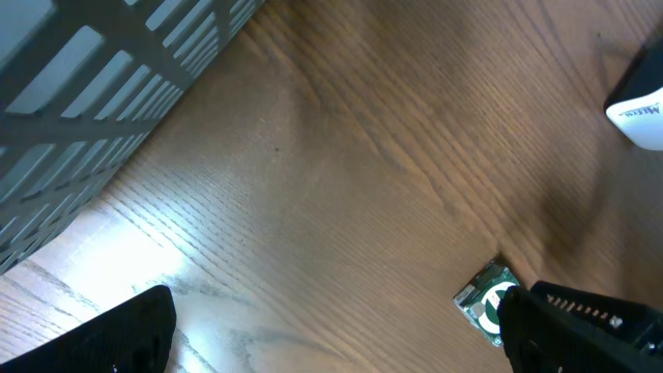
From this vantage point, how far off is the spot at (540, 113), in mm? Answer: It's about 358 millimetres away.
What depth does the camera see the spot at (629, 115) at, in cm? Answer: I'd say 36 centimetres.
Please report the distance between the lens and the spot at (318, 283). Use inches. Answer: Estimated at 13 inches.
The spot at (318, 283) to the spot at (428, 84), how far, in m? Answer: ~0.22 metres
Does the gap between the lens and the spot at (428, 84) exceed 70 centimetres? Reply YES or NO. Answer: NO.
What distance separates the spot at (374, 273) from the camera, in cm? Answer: 34 centimetres or so.
